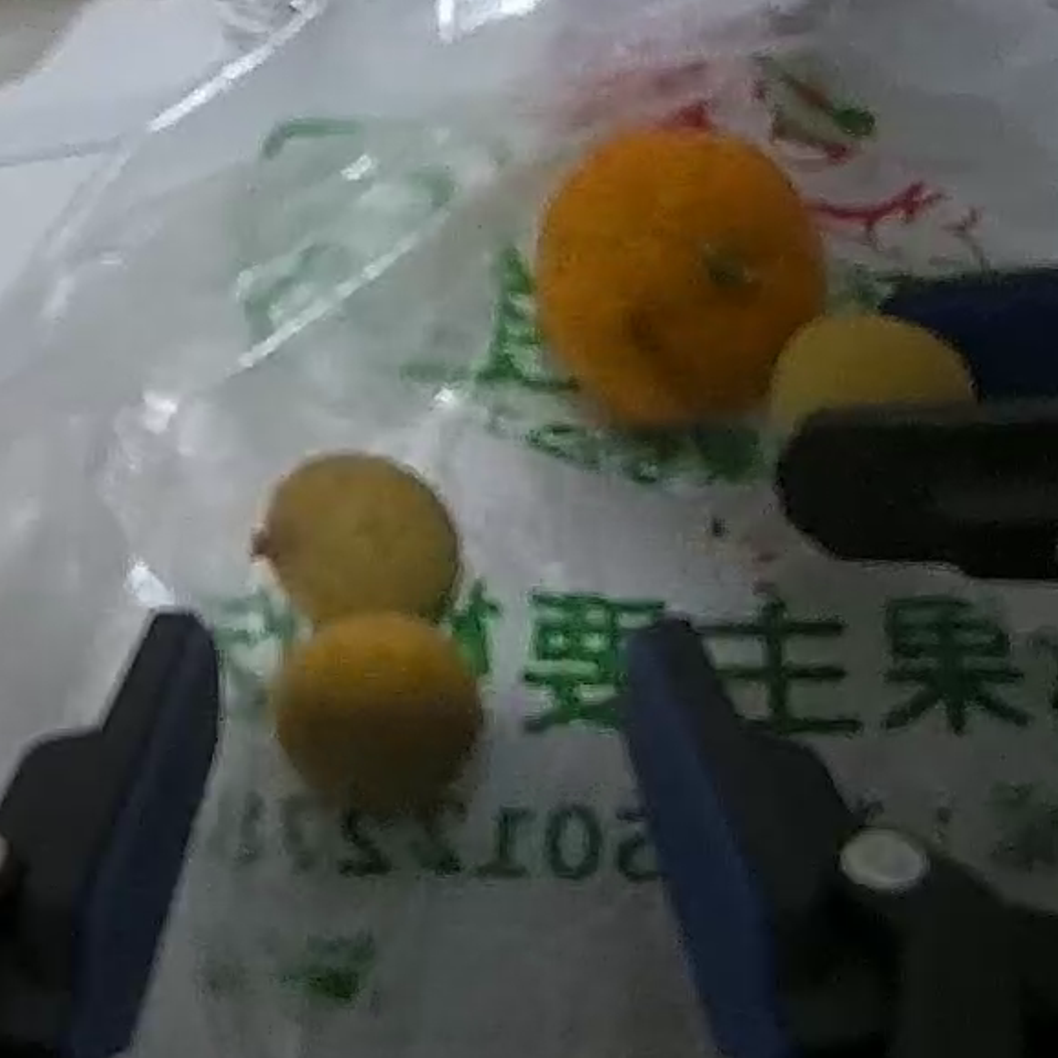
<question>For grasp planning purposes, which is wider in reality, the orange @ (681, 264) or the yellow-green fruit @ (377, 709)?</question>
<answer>the orange</answer>
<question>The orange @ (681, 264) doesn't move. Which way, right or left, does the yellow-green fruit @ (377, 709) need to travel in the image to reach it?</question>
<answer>right</answer>
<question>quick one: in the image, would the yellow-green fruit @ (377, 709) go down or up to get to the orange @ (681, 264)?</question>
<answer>up</answer>
